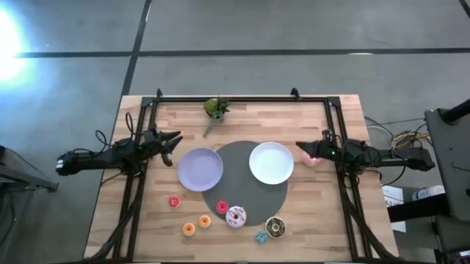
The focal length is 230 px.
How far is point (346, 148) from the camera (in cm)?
79.1
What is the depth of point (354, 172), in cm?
90.8
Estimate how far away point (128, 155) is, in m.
0.798
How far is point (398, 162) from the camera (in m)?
0.890
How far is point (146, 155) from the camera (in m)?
0.861
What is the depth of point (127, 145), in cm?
78.7
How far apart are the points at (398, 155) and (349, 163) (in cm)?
17.1
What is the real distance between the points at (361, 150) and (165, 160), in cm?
67.2
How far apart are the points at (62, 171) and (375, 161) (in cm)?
116.0
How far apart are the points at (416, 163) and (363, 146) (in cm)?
25.9
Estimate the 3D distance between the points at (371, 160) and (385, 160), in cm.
6.3
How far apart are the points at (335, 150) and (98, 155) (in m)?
0.872
